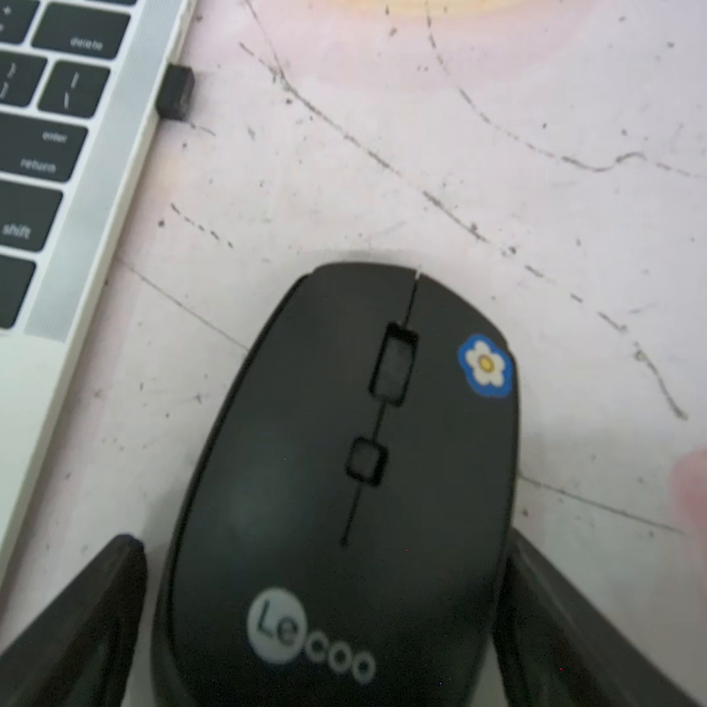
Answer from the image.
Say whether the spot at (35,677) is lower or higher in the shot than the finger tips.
lower

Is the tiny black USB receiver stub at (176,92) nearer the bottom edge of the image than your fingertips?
no

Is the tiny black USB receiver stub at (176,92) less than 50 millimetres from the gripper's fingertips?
no

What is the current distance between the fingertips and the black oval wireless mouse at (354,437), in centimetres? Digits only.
3.1

